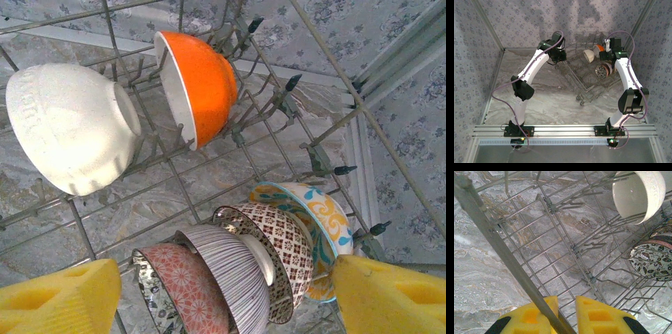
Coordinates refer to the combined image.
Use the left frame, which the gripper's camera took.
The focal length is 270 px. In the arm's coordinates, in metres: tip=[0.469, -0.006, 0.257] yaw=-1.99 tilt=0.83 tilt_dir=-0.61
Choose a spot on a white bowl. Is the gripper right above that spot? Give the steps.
White bowl: pixel (70, 125)
Spot straight below the gripper: (193, 272)
Error right in the image: about -0.093 m
Error up in the image: about 0.098 m
Image right, in the arm's axes = (cos(yaw), sin(yaw)) = (cos(-1.99), sin(-1.99)) = (-0.407, -0.913)
Image up, in the arm's axes = (-sin(yaw), cos(yaw)) = (0.913, -0.407)
Move = error right * image right + error up * image up = -0.093 * (-0.407, -0.913) + 0.098 * (0.913, -0.407) = (0.127, 0.045) m
Target = tip + move = (0.469, -0.006) + (0.127, 0.045) = (0.596, 0.039) m
Length of the move = sqrt(0.127^2 + 0.045^2) = 0.135 m
Lined up (within 0.02 m)? 0.135 >= 0.02, so no
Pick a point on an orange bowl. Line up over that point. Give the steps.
Orange bowl: pixel (205, 83)
Spot straight below the gripper: (193, 272)
Error right in the image: about 0.003 m
Error up in the image: about 0.146 m
Image right, in the arm's axes = (cos(yaw), sin(yaw)) = (cos(-1.99), sin(-1.99)) = (-0.407, -0.913)
Image up, in the arm's axes = (-sin(yaw), cos(yaw)) = (0.913, -0.407)
Move = error right * image right + error up * image up = 0.003 * (-0.407, -0.913) + 0.146 * (0.913, -0.407) = (0.132, -0.062) m
Target = tip + move = (0.469, -0.006) + (0.132, -0.062) = (0.601, -0.068) m
Length of the move = sqrt(0.132^2 + (-0.062)^2) = 0.146 m
Lined up to begin with (within 0.02 m)? 0.146 >= 0.02, so no
